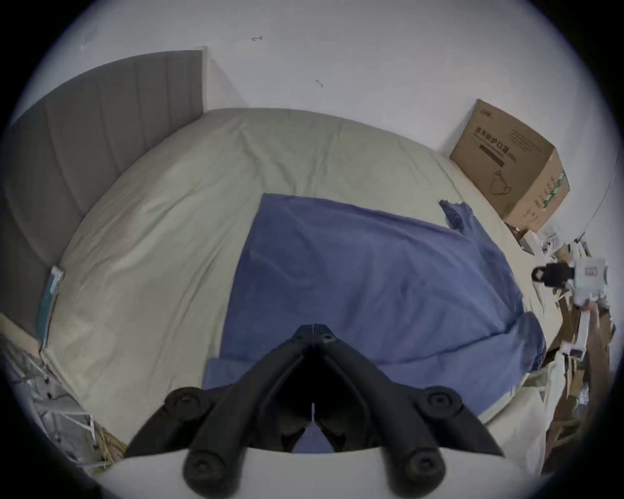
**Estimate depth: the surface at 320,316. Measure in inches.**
7.8 in.

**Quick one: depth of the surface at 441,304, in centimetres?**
22.5 cm.

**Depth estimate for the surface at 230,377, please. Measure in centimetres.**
14.3 cm.

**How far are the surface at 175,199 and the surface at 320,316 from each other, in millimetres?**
316 mm.

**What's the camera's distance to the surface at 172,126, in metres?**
0.471 m.

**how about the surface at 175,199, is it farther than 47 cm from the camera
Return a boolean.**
False

